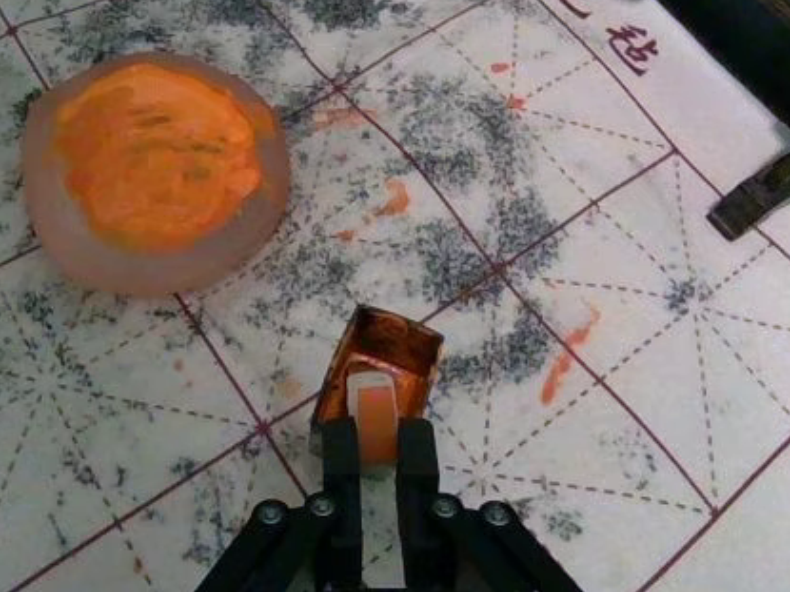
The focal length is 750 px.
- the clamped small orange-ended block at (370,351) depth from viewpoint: 21.2cm.
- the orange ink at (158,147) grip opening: 7.7cm.
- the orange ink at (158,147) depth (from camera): 27.1cm.
